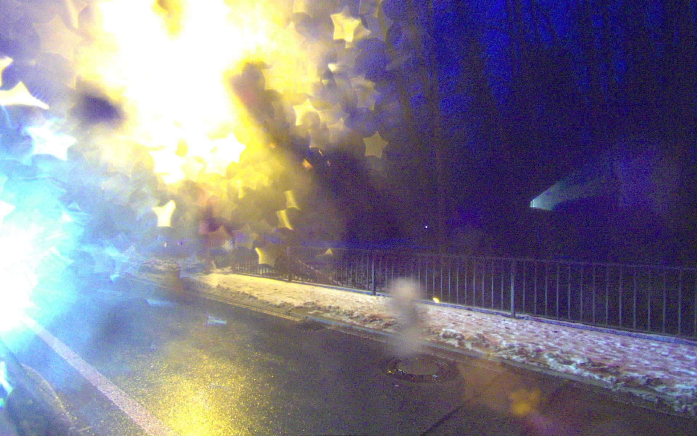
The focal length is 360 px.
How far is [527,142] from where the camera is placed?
69.4 ft

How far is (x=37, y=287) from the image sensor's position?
29.8 feet

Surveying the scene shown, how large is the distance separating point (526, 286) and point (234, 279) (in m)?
15.0

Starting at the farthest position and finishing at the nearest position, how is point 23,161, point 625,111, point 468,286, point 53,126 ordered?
point 23,161 → point 53,126 → point 468,286 → point 625,111

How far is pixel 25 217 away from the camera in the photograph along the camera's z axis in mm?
38737

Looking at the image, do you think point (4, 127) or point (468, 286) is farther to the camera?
point (4, 127)

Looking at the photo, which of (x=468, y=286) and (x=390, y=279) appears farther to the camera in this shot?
(x=468, y=286)

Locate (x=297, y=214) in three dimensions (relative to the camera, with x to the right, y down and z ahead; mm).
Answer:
(-1944, -77, 15336)

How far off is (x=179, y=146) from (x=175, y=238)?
3191cm

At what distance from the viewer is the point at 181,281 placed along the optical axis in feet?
32.2

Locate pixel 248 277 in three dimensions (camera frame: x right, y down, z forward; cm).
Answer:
(-271, 169, 1034)

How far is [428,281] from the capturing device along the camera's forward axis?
15.7m

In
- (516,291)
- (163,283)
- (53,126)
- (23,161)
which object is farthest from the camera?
(23,161)

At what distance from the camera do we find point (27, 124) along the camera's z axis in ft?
137

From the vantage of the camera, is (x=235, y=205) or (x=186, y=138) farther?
(x=235, y=205)

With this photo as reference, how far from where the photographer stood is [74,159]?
3693 cm

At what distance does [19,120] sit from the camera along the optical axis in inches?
1640

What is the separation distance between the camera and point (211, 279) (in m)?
10.1

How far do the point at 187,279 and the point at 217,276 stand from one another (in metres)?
0.85

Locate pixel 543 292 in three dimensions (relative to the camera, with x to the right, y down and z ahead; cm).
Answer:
(978, 359, 1769)

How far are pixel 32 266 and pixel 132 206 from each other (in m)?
58.3

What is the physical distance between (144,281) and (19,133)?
4699 cm

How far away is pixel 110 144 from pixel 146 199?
2849 centimetres
